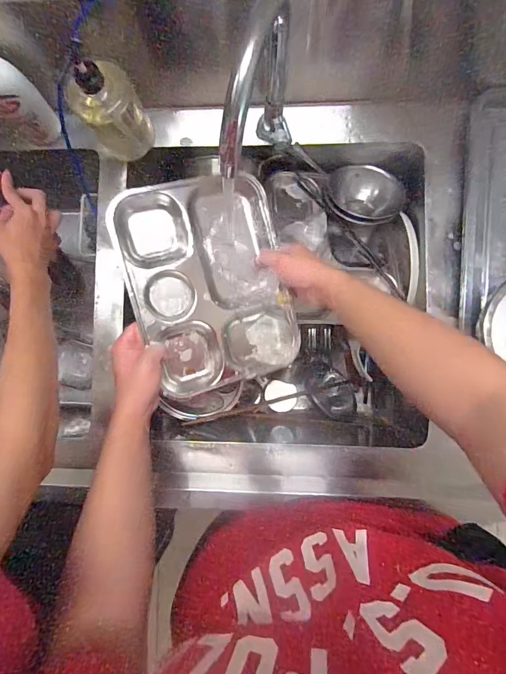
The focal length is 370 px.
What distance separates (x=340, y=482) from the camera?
620 millimetres

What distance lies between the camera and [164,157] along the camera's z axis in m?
0.635

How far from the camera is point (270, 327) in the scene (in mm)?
599

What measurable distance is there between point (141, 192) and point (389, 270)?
1.481ft

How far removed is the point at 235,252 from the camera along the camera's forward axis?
571 millimetres

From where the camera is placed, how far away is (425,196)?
0.618 meters

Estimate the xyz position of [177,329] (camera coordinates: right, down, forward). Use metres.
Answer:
(-0.108, -0.012, 0.533)

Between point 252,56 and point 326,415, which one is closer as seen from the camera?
point 252,56

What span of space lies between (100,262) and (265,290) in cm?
28.5

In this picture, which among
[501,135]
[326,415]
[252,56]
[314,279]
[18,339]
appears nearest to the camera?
[252,56]

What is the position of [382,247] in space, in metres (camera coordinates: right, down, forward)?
(0.238, -0.166, 0.697)

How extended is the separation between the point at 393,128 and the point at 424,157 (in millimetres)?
86

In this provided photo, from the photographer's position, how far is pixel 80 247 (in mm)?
807

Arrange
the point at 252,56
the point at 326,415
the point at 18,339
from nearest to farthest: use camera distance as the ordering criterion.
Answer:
the point at 252,56, the point at 18,339, the point at 326,415

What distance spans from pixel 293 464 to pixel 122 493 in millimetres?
288

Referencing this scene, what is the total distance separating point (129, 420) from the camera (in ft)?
1.554

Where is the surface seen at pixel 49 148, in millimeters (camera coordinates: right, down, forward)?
(-358, -332, 626)

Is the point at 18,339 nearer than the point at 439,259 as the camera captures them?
Yes

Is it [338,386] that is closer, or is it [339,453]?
[339,453]

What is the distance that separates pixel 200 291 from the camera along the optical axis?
54.2cm

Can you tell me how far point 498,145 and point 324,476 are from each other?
60.0 centimetres

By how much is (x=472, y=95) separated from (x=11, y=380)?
75.1 centimetres

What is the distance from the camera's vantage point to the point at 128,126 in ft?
1.896
